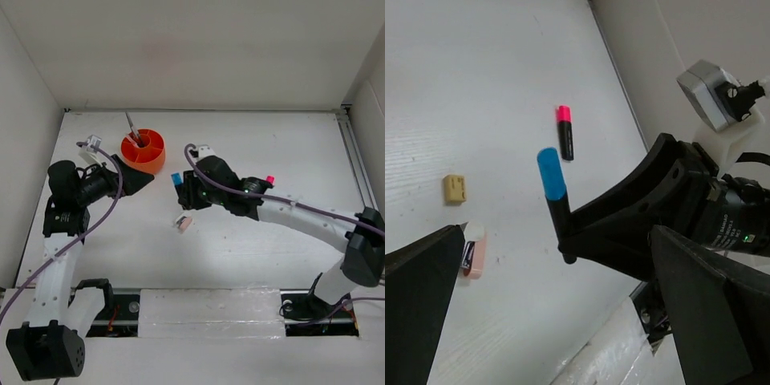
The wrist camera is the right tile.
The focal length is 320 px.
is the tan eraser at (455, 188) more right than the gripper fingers no
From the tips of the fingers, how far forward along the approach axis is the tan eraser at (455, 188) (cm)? about 16.7 cm
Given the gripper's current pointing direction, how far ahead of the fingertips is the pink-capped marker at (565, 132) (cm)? about 37.1 cm
